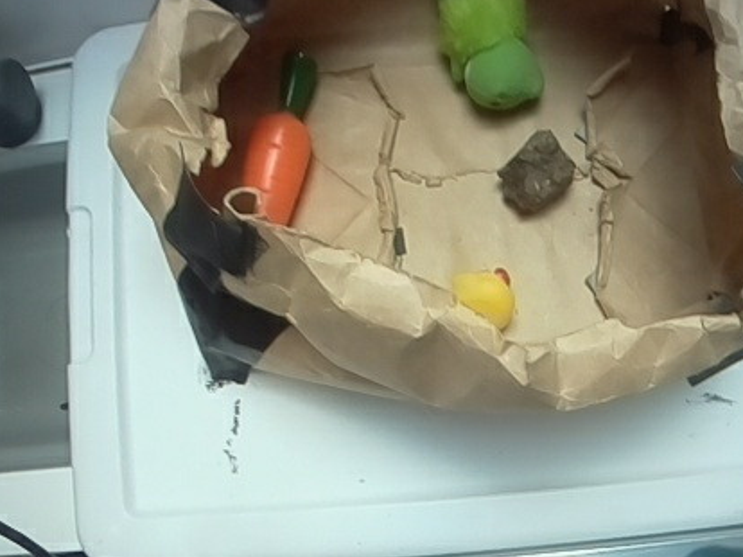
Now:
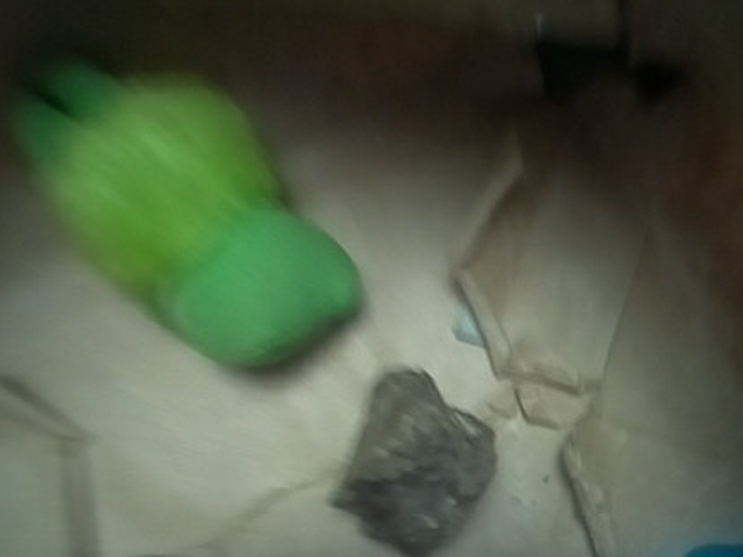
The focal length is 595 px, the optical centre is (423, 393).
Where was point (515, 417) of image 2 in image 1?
[588, 177]
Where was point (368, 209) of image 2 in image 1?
[558, 66]
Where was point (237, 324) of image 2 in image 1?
[492, 78]
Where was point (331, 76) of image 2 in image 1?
[564, 2]
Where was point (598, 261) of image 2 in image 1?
[654, 124]
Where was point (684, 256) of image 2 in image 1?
[695, 134]
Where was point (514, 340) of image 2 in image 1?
[600, 141]
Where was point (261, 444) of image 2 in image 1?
[472, 147]
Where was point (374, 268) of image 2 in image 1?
[550, 92]
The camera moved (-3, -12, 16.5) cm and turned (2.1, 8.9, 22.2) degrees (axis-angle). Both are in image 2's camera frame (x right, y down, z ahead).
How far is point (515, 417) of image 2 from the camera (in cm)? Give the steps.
In image 1: (588, 177)
Lens distortion: small
Corrected for the turn = (588, 177) rotated by (-2.1, -8.9, -22.2) degrees = (407, 178)
Parallax in y = 178 - 417 = -239 px
Pixels from centre = 178 - 393 = -215 px
Depth = (focal length * move down - pixels from centre * move ahead) / parallax = (595 * (-12) - (-215) * 16.5) / (-239) = (-7140 - (-3547.5)) / (-239) = -3592.5 / (-239) = 15.0 cm
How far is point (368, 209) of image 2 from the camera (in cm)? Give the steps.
In image 1: (558, 66)
Lens distortion: too large to triangulate
Estimated depth ~ 14.5 cm
